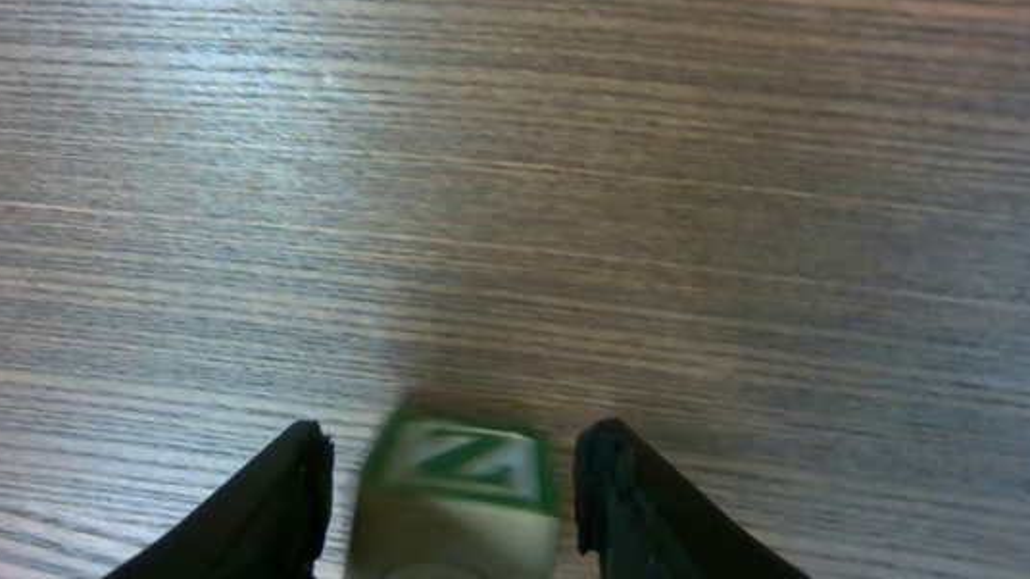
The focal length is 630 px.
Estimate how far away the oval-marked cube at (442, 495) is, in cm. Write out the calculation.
True span ~ 2.9 cm
Endpoints: (360, 495), (556, 495)
Span in the image = 556 - 360 = 196 px
Depth = focal length * true span / span in the image = 630 * 2.9 / 196 = 9.3 cm
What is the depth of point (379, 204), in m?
0.118
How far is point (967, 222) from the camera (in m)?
0.106
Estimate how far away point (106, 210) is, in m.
0.125
